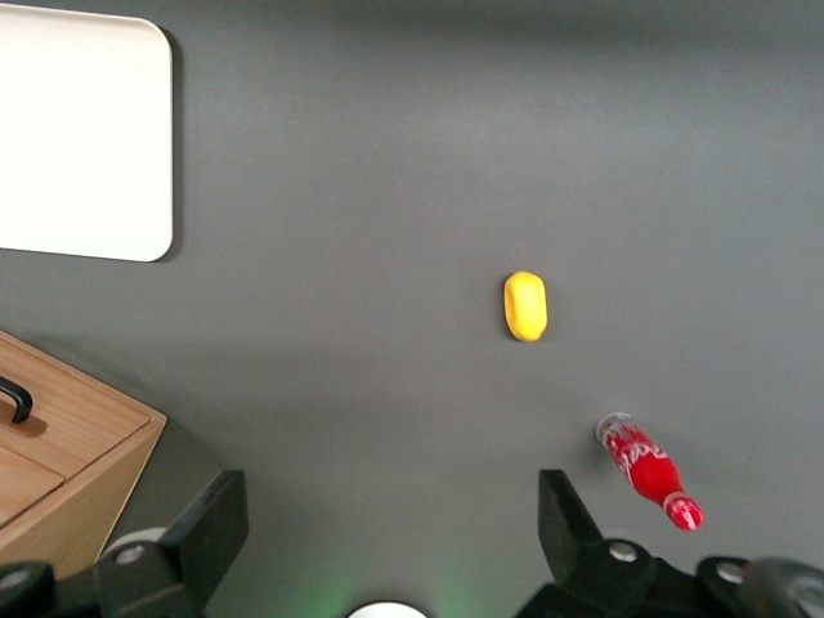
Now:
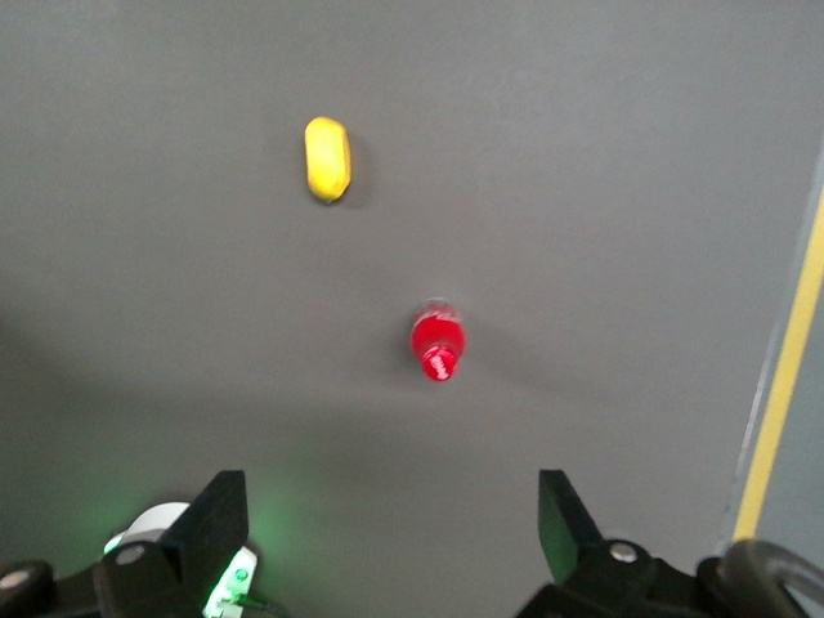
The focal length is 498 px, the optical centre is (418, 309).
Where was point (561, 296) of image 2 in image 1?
[730, 404]
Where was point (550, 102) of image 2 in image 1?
[722, 238]
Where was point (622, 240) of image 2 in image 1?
[786, 352]
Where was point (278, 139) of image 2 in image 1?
[476, 286]
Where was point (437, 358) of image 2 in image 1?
[690, 514]
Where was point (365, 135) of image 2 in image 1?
[555, 278]
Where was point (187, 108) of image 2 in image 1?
[392, 264]
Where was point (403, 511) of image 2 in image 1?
hidden
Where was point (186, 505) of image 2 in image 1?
[394, 603]
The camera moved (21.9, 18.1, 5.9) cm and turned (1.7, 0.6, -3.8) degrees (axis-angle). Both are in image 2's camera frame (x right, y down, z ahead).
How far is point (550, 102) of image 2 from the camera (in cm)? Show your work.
In image 1: (722, 238)
Lens distortion: small
Corrected for the turn = (722, 238) rotated by (-1.7, -0.6, 3.8) degrees = (717, 273)
Disparity in y = 273 - 102 = 171 px
Pixels from centre = 273 - 309 = -36 px
Depth = (focal length × move down - pixels from centre × move ahead) / disparity = (498 × 18.1 - (-36) × 5.9) / 171 = (9013.8 - (-212.4)) / 171 = 9226.2 / 171 = 54.0 cm
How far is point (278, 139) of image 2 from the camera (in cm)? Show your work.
In image 1: (476, 286)
Lens distortion: small
Corrected for the turn = (476, 286) rotated by (-1.7, -0.6, 3.8) degrees = (472, 305)
Disparity in x = 472 - 278 = 194 px
Pixels from centre = 472 - 418 = 54 px
Depth = (focal length × move right - pixels from centre × move ahead) / disparity = (498 × 21.9 - 54 × 5.9) / 194 = (10906.2 - 318.6) / 194 = 10587.6 / 194 = 54.6 cm
